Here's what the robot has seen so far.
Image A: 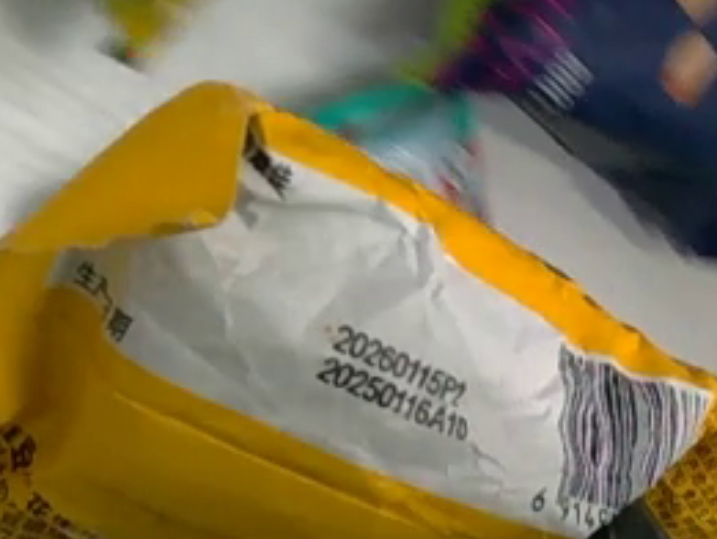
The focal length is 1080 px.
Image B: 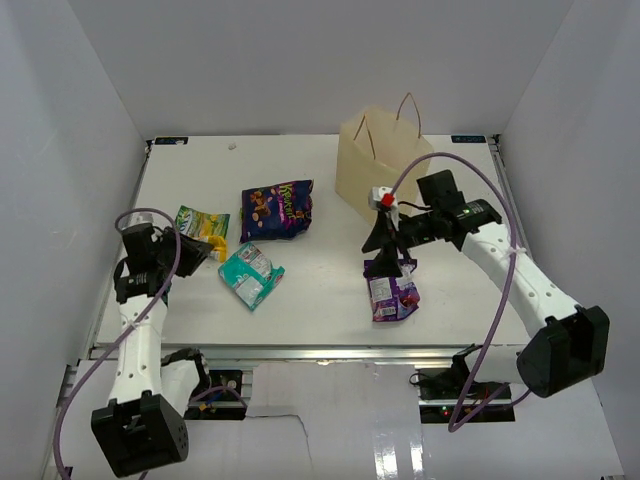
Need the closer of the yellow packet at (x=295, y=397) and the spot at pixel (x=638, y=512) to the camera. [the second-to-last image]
The yellow packet at (x=295, y=397).
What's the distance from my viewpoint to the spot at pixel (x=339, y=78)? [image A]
Approximately 0.294 m.
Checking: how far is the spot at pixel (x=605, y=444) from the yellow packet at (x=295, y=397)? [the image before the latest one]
Approximately 0.036 m.
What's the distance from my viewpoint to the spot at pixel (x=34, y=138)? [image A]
Approximately 0.252 m.
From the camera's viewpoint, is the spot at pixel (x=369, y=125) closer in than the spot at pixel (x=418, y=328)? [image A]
Nope.
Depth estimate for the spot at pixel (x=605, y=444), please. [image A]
Approximately 0.109 m.
